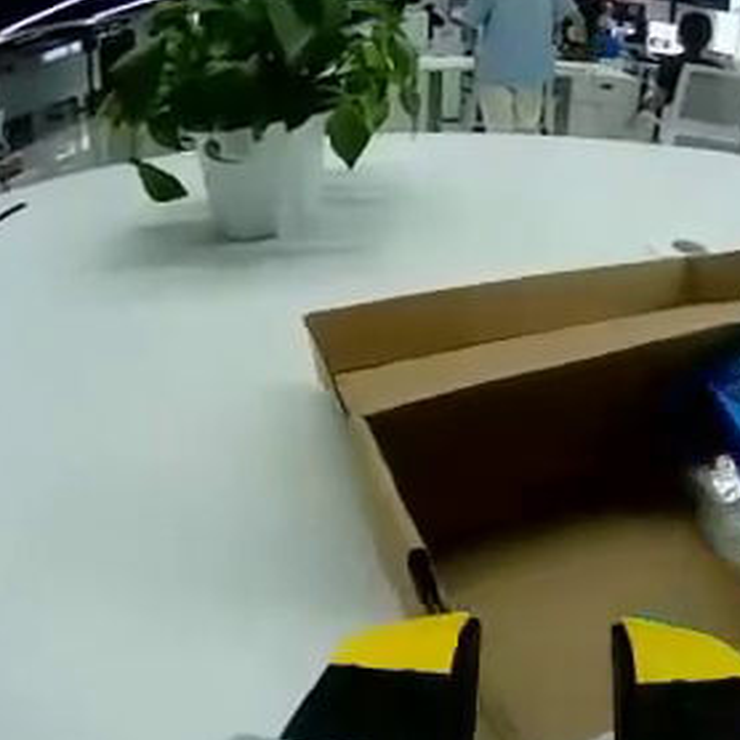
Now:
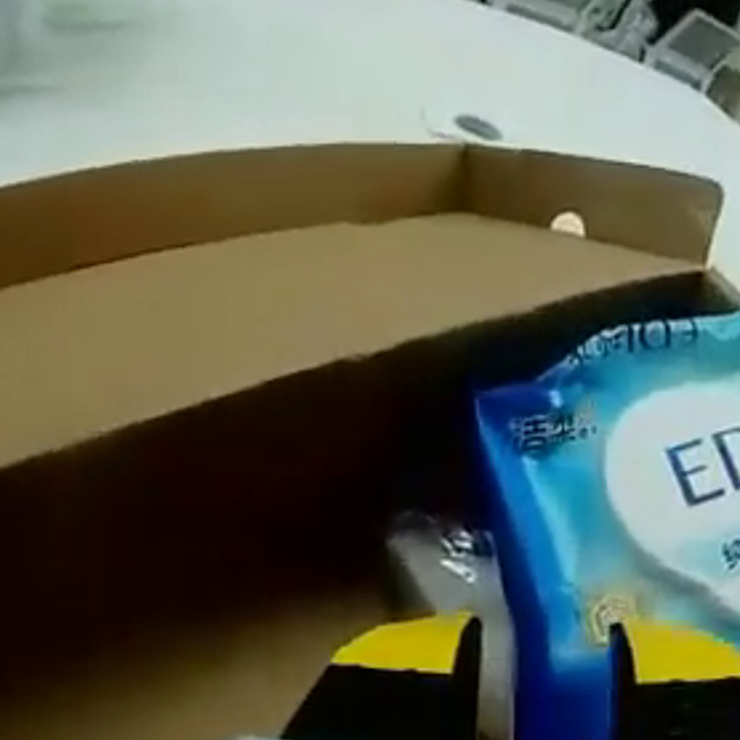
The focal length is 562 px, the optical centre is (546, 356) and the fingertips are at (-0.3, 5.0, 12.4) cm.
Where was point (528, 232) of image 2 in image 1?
[739, 303]
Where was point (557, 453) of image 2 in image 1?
out of view
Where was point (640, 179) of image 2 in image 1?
out of view
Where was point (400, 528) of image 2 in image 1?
[691, 466]
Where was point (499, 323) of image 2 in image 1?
[707, 335]
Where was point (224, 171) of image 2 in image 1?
[539, 284]
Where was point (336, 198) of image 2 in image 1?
[612, 299]
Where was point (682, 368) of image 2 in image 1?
out of view
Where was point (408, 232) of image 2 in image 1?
[663, 314]
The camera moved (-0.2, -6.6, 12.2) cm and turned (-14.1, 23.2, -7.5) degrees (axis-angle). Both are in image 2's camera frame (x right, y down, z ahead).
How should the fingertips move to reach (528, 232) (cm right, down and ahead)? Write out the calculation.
Match in image 1: (739, 303)
Lens distortion: small
Without the rotation = (739, 303) rotated by (14.1, -23.2, 7.5) degrees = (522, 174)
Parallax in y = 174 - 232 = -58 px
Pixels from centre = 174 - 356 = -182 px
Depth = (focal length × move down - pixels from centre × move ahead) / parallax = (562 × (-6.6) - (-182) × 12.2) / (-58) = (-3709.2 - (-2220.4)) / (-58) = -1488.8 / (-58) = 25.7 cm
Right of the camera = (x - centre x) × depth / focal length = (528 - 546) × 25.7 / 562 = -0.8 cm
Down from the camera = (y - centre y) × depth / focal length = (232 - 356) × 25.7 / 562 = -5.7 cm
From the fingertips = (right, down, depth) - fingertips = (-0.8, -5.7, 25.7) - (-0.3, 5.0, 12.4) = (-0.5, -10.7, 13.3) cm
Between the fingers? no
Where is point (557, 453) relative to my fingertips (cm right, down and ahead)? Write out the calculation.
Match in image 1: out of view, so can't triangulate
Estimated depth ≈ 13.9 cm
Right of the camera = (x - centre x) × depth / focal length = (557 - 546) × 13.9 / 562 = 0.3 cm
Down from the camera = (y - centre y) × depth / focal length = (453 - 356) × 13.9 / 562 = 2.4 cm
From the fingertips = (right, down, depth) - fingertips = (0.3, 2.4, 13.9) - (-0.3, 5.0, 12.4) = (0.6, -2.6, 1.5) cm
Between the fingers? no
